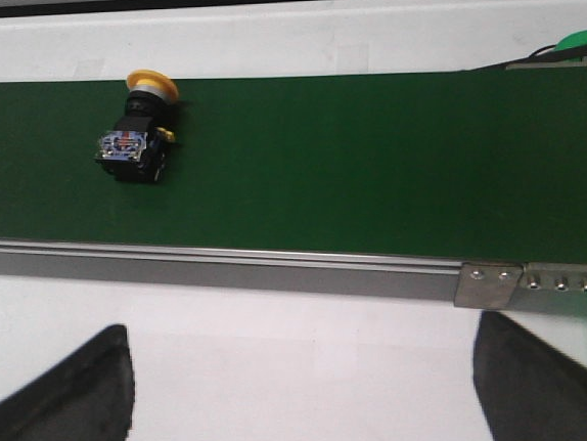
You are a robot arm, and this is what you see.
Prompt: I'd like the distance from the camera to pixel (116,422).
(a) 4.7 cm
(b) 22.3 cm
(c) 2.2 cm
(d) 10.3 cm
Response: d

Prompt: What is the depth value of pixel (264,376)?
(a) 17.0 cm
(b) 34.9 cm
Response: b

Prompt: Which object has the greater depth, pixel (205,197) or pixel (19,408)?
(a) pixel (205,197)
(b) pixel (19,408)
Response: a

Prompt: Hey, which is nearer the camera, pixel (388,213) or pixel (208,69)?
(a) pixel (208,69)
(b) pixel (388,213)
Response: b

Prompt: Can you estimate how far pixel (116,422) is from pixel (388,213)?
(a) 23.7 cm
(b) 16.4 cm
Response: a

